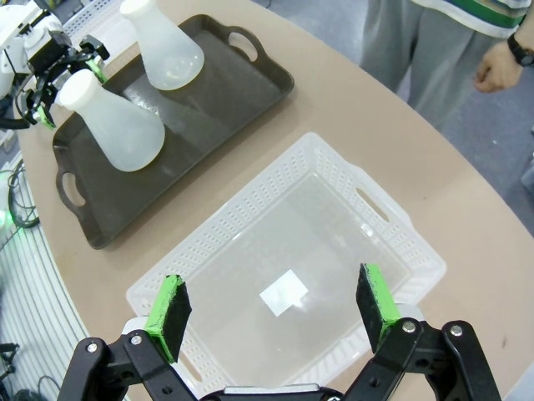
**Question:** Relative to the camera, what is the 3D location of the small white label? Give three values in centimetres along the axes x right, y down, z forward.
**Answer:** (2.3, 10.4, 36.3)

